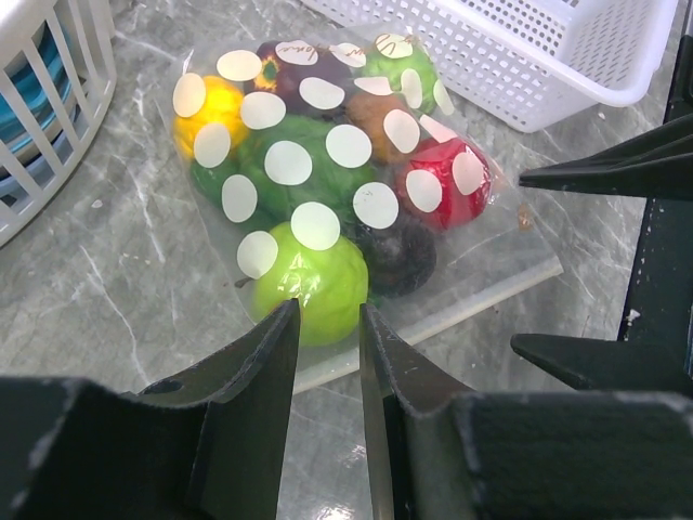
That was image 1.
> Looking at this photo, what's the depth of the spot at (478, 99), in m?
0.405 m
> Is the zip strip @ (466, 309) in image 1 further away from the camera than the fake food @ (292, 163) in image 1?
Yes
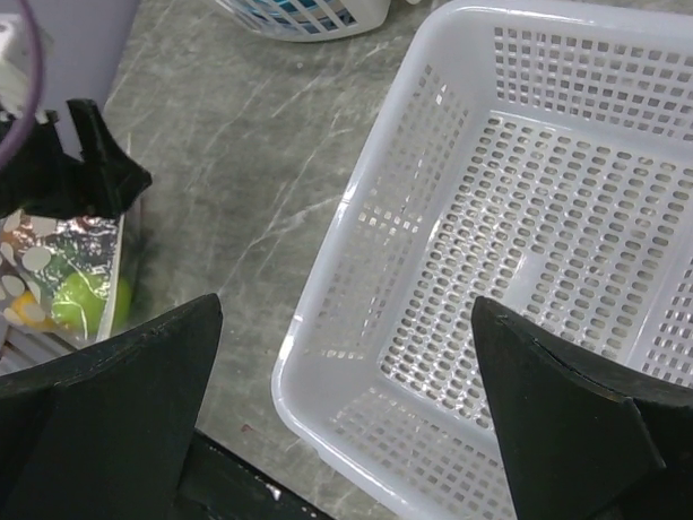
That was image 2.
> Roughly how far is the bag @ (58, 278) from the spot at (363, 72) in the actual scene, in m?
0.417 m
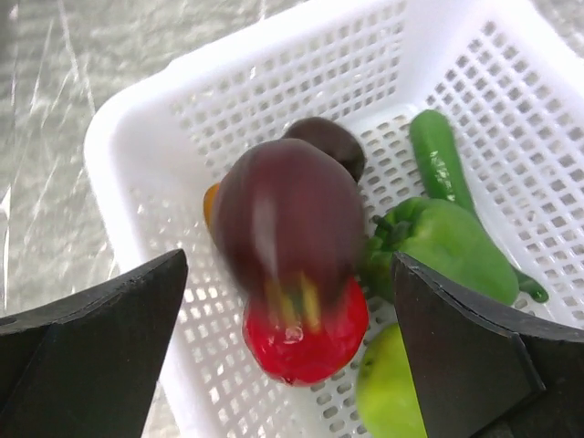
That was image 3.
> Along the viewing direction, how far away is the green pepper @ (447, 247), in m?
0.203 m
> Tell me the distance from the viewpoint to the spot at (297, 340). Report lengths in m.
0.174 m
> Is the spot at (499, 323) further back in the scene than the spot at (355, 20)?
No
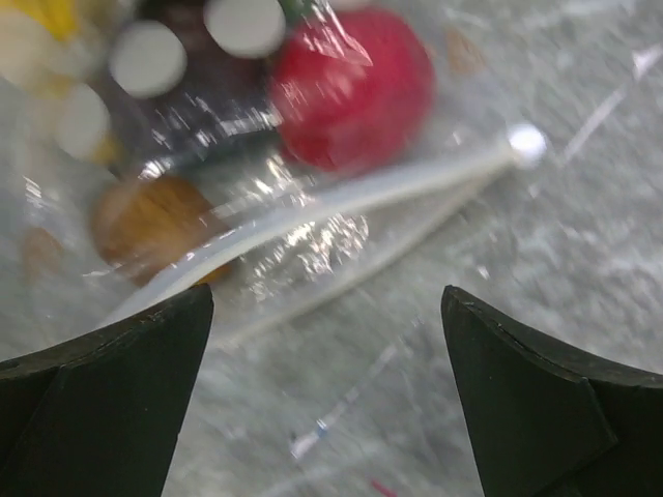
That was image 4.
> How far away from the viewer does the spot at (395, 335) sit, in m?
0.224 m
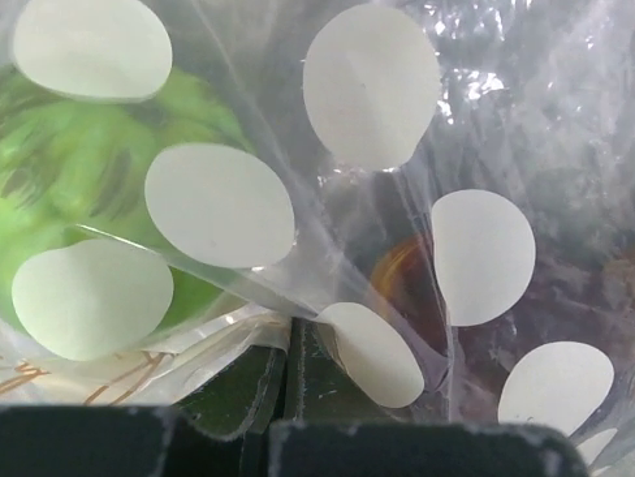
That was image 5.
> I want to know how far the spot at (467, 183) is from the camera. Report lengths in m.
0.156 m
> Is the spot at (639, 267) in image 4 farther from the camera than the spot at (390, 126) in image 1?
No
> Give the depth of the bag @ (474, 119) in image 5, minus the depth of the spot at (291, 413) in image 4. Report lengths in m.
-0.062 m
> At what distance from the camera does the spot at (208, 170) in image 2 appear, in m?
0.549 m
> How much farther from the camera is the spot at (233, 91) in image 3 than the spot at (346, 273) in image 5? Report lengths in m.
0.067 m
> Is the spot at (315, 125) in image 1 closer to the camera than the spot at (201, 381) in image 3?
No
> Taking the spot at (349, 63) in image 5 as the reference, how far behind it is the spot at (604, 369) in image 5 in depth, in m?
0.022 m
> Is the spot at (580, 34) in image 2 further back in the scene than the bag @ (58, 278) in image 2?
No
